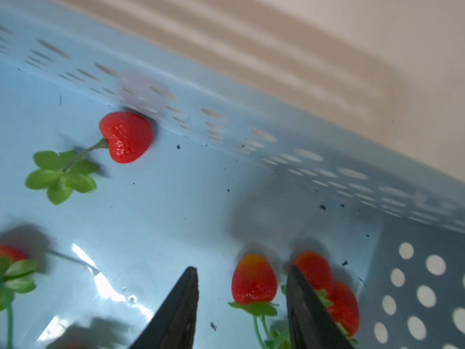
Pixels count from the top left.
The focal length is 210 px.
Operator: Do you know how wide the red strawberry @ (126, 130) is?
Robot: around 2.2 centimetres
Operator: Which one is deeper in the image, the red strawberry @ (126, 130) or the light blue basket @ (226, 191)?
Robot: the light blue basket
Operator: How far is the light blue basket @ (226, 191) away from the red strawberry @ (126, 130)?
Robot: around 6.3 centimetres
